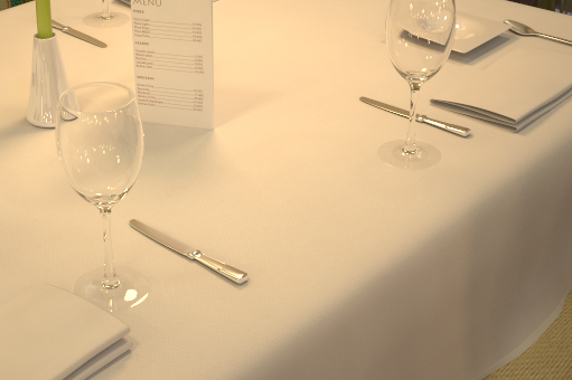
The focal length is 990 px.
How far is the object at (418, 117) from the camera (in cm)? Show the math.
Edge pixels: (360, 100), (469, 134)
Physical size ~ 16.5 cm
Size in pixels = sqrt((469 - 360)**2 + (134 - 100)**2) = 114 px
Distance = focal length * physical size / size in pixels = 990 * 16.5 / 114 = 143.3 cm
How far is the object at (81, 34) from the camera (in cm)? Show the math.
Edge pixels: (51, 23), (107, 45)
Physical size ~ 10.5 cm
Size in pixels = sqrt((107 - 51)**2 + (45 - 23)**2) = 60 px
Distance = focal length * physical size / size in pixels = 990 * 10.5 / 60 = 173.2 cm
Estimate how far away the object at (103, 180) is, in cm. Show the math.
Edge pixels: (100, 81), (106, 311)
Physical size ~ 23.6 cm
Size in pixels = sqrt((106 - 100)**2 + (311 - 81)**2) = 230 px
Distance = focal length * physical size / size in pixels = 990 * 23.6 / 230 = 101.6 cm
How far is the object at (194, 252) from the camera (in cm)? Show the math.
Edge pixels: (129, 223), (246, 280)
Physical size ~ 14.9 cm
Size in pixels = sqrt((246 - 129)**2 + (280 - 223)**2) = 130 px
Distance = focal length * physical size / size in pixels = 990 * 14.9 / 130 = 113.5 cm
